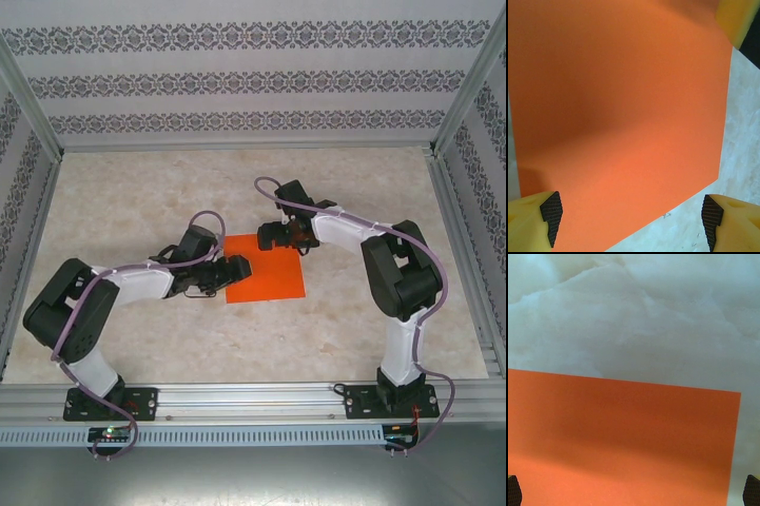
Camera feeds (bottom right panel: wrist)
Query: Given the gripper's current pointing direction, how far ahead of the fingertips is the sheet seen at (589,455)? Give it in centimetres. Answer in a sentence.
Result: Only counting the approach direction, the sheet seen at (589,455) is forward of the fingertip plane by 2.3 cm.
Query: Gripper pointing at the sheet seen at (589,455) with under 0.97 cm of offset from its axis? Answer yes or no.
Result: No
